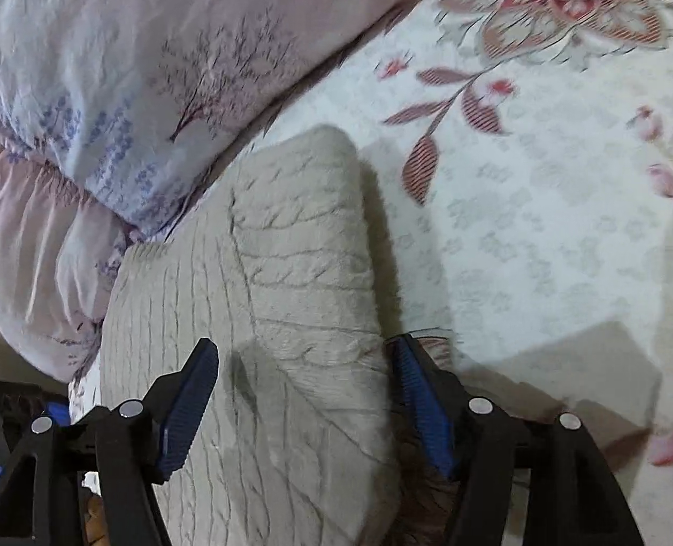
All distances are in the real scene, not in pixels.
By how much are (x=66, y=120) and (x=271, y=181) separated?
8.83 inches

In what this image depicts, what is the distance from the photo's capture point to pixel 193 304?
159 millimetres

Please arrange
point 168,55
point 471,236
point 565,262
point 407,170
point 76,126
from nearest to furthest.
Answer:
point 565,262
point 471,236
point 407,170
point 168,55
point 76,126

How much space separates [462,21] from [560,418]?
205 mm

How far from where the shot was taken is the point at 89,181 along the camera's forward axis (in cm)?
25.5

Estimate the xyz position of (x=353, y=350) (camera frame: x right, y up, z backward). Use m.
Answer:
(0.006, -0.025, -0.104)

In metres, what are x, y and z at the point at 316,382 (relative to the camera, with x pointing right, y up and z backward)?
(-0.006, -0.036, -0.105)

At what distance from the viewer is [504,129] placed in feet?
0.396

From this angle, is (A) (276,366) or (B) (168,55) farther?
(B) (168,55)

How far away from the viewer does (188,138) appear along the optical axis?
236 millimetres

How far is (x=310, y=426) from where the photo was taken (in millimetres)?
100

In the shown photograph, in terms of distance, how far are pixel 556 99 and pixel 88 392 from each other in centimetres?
70.8

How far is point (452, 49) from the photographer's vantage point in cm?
14.7

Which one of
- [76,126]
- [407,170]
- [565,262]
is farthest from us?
[76,126]

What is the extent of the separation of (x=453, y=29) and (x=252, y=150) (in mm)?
179

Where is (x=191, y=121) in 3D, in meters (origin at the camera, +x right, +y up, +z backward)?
(-0.114, 0.121, -0.225)

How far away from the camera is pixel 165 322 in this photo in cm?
17.3

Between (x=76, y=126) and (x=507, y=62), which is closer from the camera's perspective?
(x=507, y=62)

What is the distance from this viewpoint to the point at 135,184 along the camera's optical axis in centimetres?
26.0

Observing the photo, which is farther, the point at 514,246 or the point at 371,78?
the point at 371,78

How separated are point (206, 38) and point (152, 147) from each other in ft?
0.358

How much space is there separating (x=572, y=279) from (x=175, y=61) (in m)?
0.258

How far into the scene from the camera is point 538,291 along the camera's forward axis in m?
0.100
